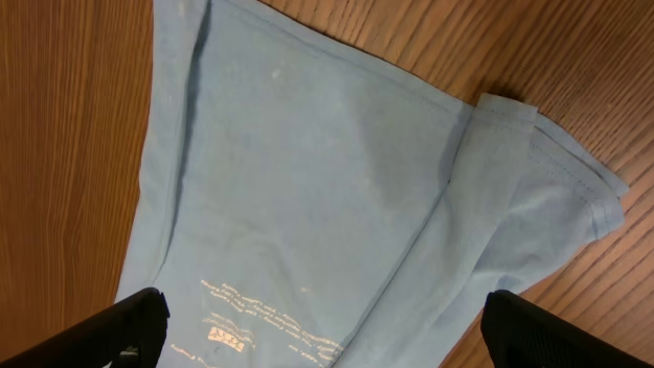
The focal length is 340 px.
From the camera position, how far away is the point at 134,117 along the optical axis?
286mm

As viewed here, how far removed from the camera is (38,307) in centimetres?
44.4

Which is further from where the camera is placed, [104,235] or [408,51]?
[104,235]

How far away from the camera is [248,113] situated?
253 mm

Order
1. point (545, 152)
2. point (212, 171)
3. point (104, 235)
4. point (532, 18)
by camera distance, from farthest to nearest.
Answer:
point (104, 235) > point (212, 171) > point (545, 152) > point (532, 18)

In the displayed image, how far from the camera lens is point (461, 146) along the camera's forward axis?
0.714 ft

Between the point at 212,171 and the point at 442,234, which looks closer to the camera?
the point at 442,234

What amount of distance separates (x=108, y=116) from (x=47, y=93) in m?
0.07

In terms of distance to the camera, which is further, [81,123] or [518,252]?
[81,123]

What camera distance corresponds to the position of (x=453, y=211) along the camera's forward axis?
0.23m

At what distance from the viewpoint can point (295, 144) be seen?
252 mm

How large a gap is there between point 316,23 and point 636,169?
0.21 metres

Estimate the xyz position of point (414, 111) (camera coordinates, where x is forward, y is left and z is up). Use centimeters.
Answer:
(22.1, -5.7, 4.7)

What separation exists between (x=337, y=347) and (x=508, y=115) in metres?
0.25

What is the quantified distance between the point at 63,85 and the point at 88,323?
30.9cm

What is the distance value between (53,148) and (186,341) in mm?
244

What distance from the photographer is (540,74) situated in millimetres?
195

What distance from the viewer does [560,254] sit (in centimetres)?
21.8

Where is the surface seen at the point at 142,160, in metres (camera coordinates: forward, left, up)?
(0.285, 0.156, 0.020)

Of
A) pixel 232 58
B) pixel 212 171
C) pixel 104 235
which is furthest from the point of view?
pixel 104 235

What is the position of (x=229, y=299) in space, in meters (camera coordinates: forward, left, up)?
(0.335, 0.096, -0.115)

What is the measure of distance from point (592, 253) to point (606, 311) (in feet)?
0.16

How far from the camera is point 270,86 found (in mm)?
240
